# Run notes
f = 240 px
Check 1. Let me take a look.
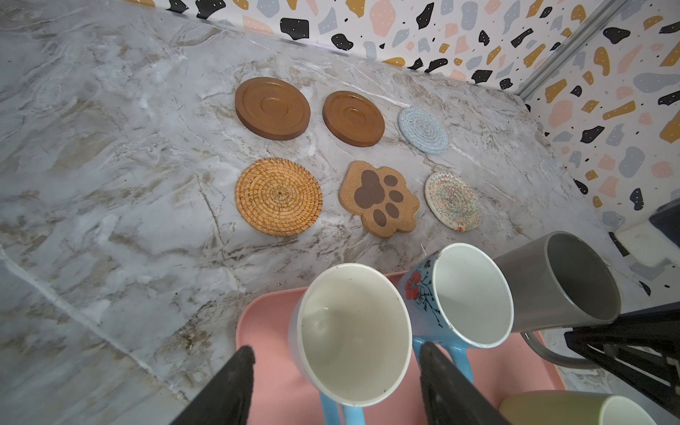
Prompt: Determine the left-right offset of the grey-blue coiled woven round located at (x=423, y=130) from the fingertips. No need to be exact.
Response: 16 cm to the right

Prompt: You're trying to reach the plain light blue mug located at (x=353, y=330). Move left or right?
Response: Right

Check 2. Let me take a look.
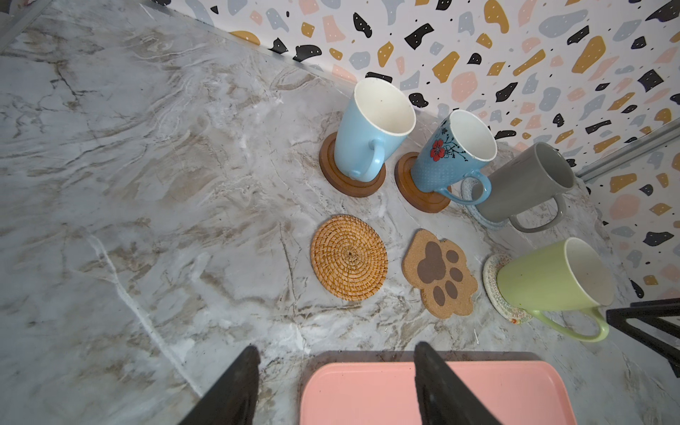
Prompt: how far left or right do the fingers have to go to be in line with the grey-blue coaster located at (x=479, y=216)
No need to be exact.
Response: 26 cm to the right

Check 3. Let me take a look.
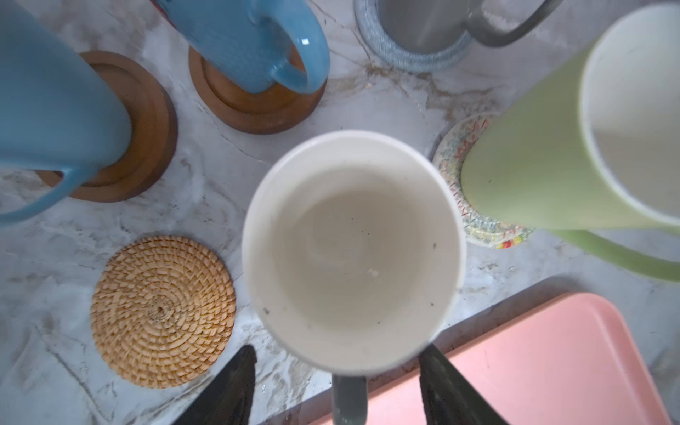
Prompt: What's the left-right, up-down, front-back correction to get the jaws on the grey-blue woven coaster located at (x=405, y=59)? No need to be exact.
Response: 5 cm to the right; 11 cm up; 16 cm forward

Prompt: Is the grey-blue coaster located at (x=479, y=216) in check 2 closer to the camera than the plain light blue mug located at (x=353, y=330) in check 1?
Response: No

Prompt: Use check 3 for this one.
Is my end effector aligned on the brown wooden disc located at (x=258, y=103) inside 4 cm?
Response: No

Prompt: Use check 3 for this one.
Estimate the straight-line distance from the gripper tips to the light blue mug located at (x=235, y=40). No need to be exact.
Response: Approximately 14 cm

